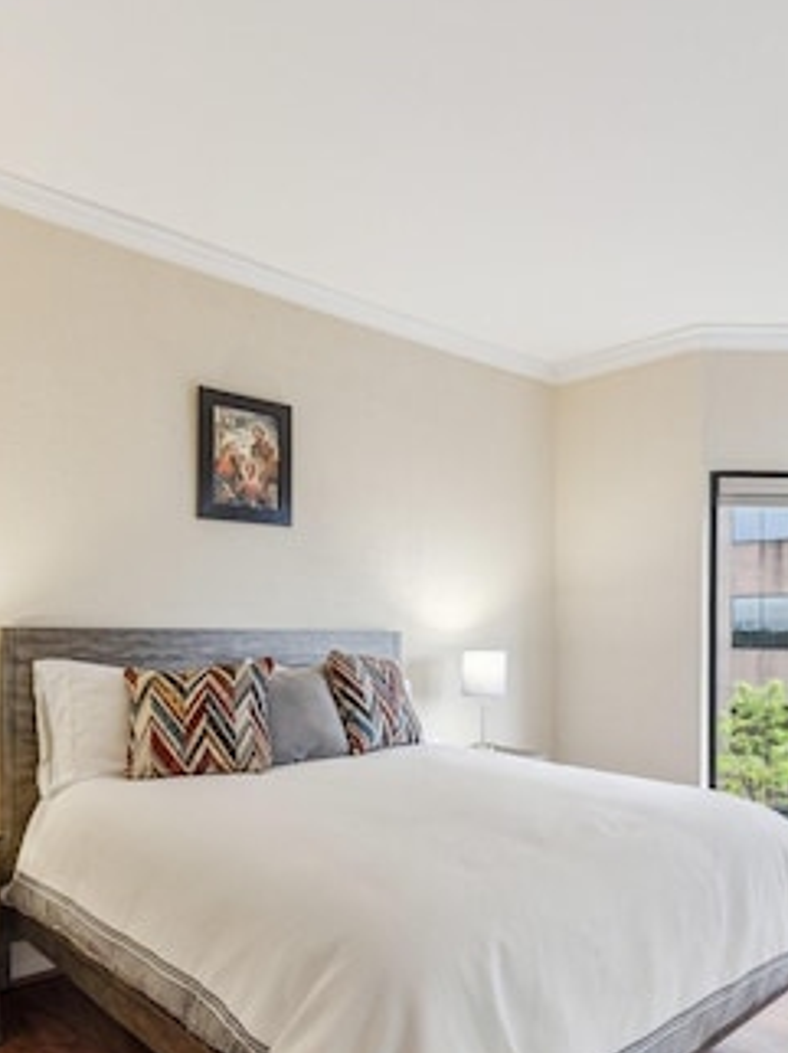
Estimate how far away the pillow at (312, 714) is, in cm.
314.3
